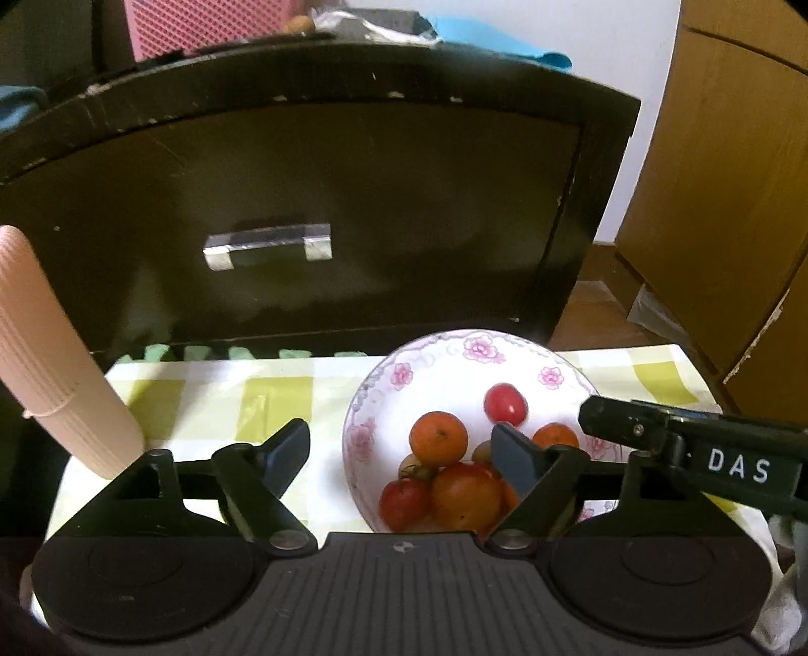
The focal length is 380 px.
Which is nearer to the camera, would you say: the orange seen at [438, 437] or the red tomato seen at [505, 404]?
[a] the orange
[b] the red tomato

a

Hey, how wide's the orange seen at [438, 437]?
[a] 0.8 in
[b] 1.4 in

b

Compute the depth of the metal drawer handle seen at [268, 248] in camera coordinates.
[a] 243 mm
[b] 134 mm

a

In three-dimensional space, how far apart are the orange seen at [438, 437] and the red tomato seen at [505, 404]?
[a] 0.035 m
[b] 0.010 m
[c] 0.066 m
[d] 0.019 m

c

